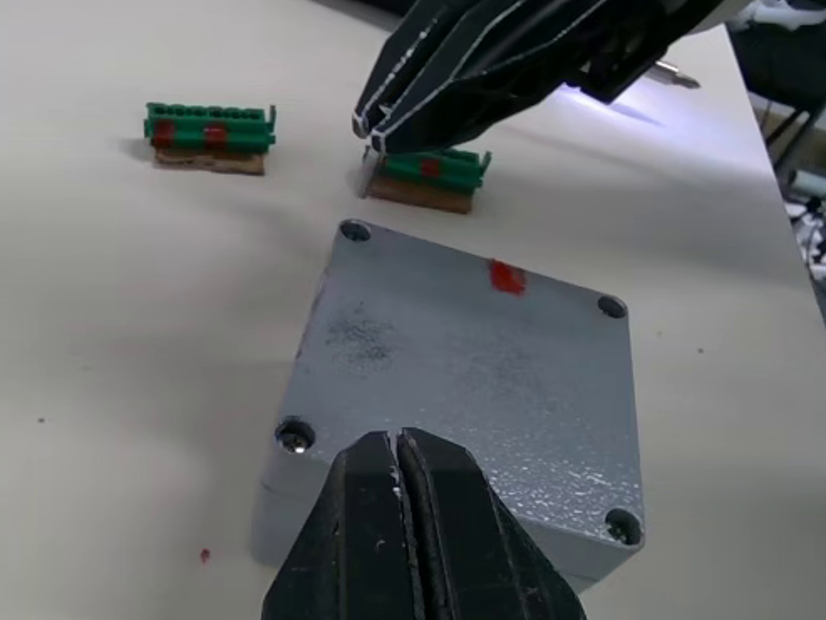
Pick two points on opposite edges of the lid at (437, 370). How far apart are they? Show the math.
True size: about 7.4 cm
Endpoints: (305, 331), (636, 429)
Size in the image = sqrt((636 - 305)^2 + (429 - 331)^2) = 345 px
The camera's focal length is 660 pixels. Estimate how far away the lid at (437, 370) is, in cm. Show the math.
Depth = focal length * true size / size in the image = 660 * 7.4 / 345 = 14.2 cm
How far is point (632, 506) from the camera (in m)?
0.129
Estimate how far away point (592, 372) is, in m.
0.150
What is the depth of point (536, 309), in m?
0.156
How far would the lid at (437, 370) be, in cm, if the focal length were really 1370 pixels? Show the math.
Depth = focal length * true size / size in the image = 1370 * 7.4 / 345 = 29.4 cm
